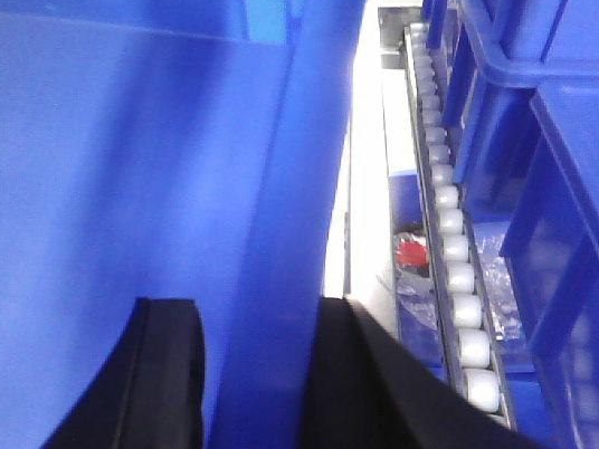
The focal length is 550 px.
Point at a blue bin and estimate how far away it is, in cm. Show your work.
Location: (550, 248)
Edge pixels: (550, 83), (550, 412)
Size in the image = 412 - 83 = 329 px
Physical size ~ 23.5 cm
Depth = focal length * physical size / size in the image = 550 * 23.5 / 329 = 39.3 cm
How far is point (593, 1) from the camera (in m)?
0.379
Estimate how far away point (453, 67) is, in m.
0.580
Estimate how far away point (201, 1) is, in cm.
31.8
